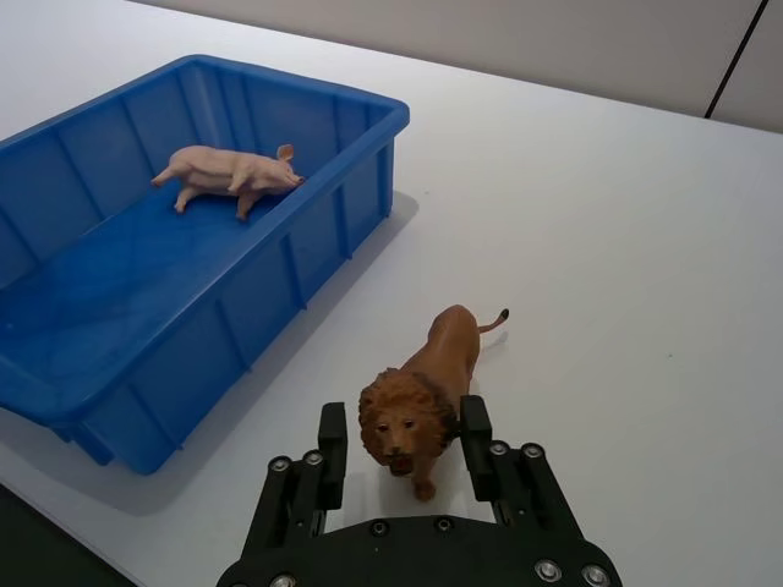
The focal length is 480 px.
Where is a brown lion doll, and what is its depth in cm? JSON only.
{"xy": [434, 361], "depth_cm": 18.4}
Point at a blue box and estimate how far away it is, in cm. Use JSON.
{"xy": [185, 367], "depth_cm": 19.4}
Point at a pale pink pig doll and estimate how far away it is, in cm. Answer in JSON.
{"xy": [233, 173], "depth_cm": 31.6}
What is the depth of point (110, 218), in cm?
31.7
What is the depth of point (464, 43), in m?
0.489
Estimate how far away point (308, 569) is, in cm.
10.1
